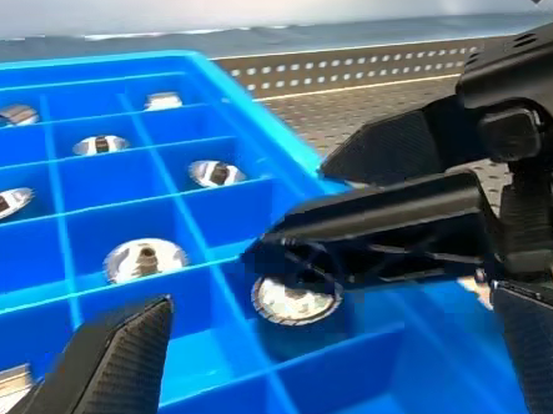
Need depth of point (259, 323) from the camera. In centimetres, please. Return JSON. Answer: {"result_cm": 20.4}
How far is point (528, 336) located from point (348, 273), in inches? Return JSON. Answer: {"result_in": 2.4}
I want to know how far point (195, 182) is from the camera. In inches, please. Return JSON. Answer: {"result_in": 11.1}
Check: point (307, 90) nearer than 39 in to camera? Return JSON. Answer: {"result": true}
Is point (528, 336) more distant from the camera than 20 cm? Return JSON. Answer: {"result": false}
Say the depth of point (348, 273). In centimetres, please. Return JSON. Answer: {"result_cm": 14.3}
